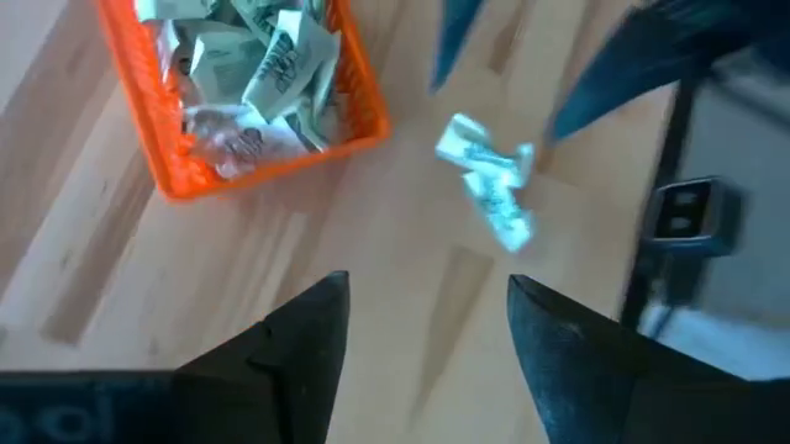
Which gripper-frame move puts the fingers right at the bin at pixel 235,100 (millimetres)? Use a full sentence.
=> Relative to the gripper's fingertips, the bin at pixel 235,100 is positioned 91 mm to the left, 46 mm up and 108 mm forward.
